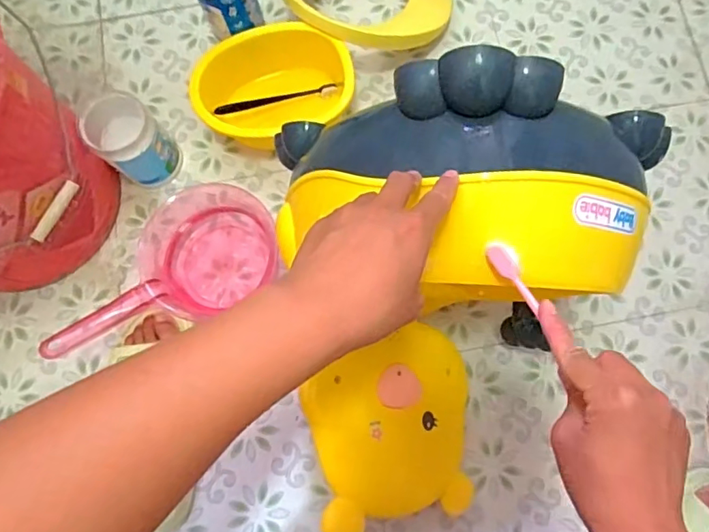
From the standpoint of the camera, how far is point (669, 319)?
0.700 meters

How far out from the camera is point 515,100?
0.371 metres

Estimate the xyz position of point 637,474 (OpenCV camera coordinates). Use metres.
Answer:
(0.150, 0.110, 0.269)

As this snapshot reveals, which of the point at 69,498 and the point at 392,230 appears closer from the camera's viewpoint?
the point at 69,498

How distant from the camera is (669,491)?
27.4 centimetres

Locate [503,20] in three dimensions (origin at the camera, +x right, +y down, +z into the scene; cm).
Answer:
(23.9, -39.2, 82.7)

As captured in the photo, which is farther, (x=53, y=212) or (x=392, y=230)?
(x=53, y=212)

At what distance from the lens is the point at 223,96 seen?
2.438 feet

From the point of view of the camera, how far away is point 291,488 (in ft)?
2.220

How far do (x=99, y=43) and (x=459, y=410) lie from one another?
0.761 m

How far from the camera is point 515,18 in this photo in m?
0.825

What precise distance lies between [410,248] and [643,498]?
0.585 ft

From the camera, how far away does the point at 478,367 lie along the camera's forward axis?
0.697m

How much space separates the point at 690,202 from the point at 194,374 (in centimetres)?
76.9

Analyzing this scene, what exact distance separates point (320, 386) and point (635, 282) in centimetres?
46.5

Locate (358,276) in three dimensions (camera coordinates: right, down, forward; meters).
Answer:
(0.003, 0.005, 0.269)

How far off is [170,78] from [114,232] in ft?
0.822

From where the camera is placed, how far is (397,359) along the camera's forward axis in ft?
2.006

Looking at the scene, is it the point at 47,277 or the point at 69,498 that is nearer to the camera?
the point at 69,498

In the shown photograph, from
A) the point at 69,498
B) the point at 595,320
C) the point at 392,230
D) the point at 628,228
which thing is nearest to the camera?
the point at 69,498

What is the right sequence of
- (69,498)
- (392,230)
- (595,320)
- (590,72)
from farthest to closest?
1. (590,72)
2. (595,320)
3. (392,230)
4. (69,498)

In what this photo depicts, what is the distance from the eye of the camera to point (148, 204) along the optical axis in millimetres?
767

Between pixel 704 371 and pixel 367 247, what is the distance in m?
0.632
